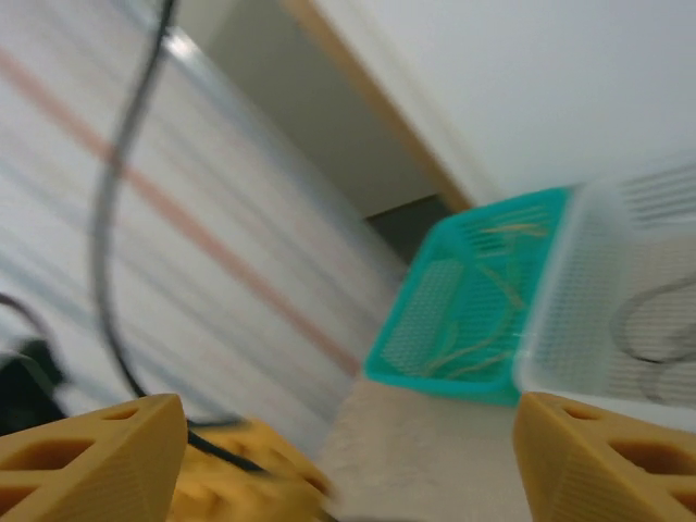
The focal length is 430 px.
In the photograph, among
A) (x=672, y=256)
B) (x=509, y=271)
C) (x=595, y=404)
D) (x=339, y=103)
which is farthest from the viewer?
(x=339, y=103)

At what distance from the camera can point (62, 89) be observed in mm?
681

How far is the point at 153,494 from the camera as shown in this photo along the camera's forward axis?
0.268 ft

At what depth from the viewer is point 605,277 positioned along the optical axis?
561 mm

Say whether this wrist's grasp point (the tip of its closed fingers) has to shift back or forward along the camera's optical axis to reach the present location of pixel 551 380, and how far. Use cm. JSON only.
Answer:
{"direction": "forward", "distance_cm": 37.4}

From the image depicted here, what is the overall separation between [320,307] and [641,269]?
0.573 m

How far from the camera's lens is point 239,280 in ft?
2.673

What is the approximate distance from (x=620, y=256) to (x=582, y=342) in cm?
15.7

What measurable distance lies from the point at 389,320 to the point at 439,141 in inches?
13.36

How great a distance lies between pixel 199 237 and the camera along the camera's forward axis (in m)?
0.781

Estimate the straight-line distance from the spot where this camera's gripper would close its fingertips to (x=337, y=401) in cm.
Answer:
85.0

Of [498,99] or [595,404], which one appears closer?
[595,404]

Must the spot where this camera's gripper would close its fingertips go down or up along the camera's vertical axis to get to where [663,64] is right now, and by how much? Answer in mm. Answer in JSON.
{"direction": "up", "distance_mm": 267}

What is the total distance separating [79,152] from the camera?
68.4 centimetres

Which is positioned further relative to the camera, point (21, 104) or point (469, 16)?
point (21, 104)

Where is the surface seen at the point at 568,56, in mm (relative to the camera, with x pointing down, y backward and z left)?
(-266, -559, -293)

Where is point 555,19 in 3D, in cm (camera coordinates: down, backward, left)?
(-30.1, -53.4, -26.4)

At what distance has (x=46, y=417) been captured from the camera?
0.150 m

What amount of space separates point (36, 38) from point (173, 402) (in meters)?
0.826

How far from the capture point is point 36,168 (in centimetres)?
64.6

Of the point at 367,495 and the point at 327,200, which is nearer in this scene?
the point at 367,495

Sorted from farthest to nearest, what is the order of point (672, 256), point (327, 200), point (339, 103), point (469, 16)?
1. point (339, 103)
2. point (327, 200)
3. point (469, 16)
4. point (672, 256)

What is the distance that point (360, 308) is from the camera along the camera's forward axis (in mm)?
972

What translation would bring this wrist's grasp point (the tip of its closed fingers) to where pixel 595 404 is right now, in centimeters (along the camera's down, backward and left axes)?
(9.7, -28.9, -22.5)

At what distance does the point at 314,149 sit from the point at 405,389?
2762 mm

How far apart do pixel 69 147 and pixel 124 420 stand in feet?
2.453

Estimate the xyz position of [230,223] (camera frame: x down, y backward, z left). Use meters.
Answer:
(-0.067, -0.819, 0.221)
